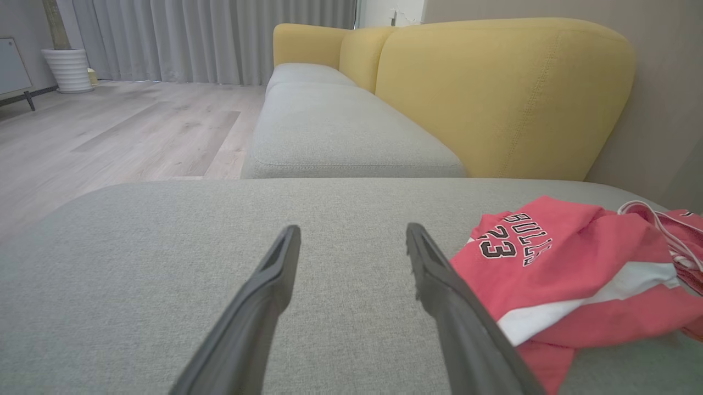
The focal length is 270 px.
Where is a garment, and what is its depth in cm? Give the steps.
Position in the image: (562, 264)
Opposite edges: (530, 203), (615, 343)
Span in pixels = sqrt((615 - 530)^2 + (343 - 203)^2) = 164 px
Real span: about 13.1 cm
Depth = focal length * real span / span in pixels = 270 * 13.1 / 164 = 21.6 cm
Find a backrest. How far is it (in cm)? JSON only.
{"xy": [513, 85], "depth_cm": 60.2}
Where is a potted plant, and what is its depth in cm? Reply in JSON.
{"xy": [67, 59], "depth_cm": 223.5}
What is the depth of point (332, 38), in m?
2.47
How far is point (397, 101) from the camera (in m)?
1.24
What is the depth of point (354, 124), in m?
0.76
